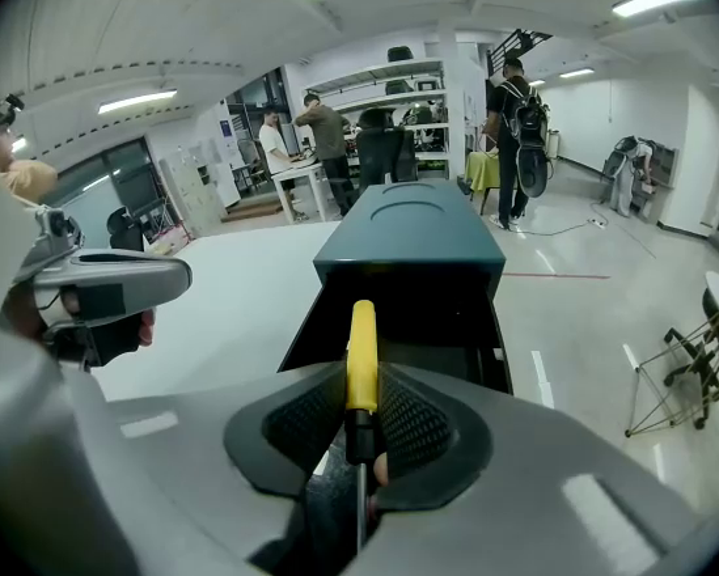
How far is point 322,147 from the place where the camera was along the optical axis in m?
1.860

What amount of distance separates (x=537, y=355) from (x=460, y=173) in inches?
104.45

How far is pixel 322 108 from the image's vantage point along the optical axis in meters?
1.572

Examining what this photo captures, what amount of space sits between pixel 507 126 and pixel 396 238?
6.414ft

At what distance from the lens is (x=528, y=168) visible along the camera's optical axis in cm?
111.6

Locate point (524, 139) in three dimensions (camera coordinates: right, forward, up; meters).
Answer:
(1.292, 0.996, 1.122)

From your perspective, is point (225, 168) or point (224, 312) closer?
point (224, 312)

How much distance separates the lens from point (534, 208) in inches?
73.14

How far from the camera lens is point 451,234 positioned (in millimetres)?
149

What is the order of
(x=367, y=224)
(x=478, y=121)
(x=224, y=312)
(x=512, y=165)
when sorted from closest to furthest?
1. (x=367, y=224)
2. (x=224, y=312)
3. (x=512, y=165)
4. (x=478, y=121)

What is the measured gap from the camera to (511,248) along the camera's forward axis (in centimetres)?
143.2

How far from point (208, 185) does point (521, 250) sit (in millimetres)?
5551

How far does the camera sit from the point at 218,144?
3438mm

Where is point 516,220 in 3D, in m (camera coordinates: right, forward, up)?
(1.639, 1.645, 0.668)

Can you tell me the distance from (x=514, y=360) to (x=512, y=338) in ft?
0.437

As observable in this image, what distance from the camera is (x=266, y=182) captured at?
504.9 centimetres

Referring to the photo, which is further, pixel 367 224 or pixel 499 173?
pixel 499 173

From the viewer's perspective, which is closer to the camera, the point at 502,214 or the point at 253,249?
the point at 253,249

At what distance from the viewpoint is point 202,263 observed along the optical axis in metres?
0.388

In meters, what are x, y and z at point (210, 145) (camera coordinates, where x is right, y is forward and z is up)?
(-3.530, 3.249, 3.214)

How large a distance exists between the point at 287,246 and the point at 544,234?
7.520ft

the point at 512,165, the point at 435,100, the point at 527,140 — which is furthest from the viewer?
the point at 435,100

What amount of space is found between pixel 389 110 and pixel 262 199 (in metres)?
3.668
